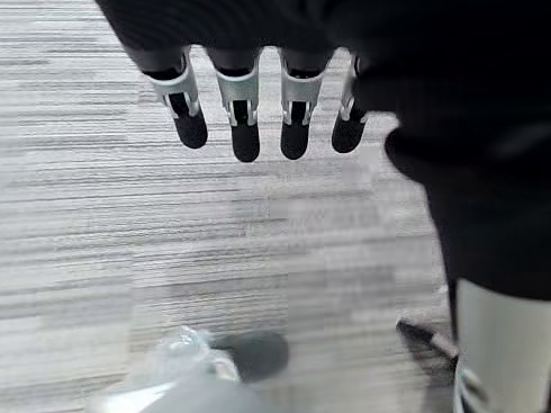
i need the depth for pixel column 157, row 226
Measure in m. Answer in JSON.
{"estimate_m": 0.602}
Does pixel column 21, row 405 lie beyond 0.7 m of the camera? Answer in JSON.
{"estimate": false}
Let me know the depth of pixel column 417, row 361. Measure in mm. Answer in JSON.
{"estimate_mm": 593}
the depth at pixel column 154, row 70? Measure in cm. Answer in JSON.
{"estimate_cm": 10.4}
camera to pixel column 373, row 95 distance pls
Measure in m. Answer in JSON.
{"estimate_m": 0.070}
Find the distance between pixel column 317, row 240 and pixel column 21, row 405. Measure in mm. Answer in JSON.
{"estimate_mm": 516}
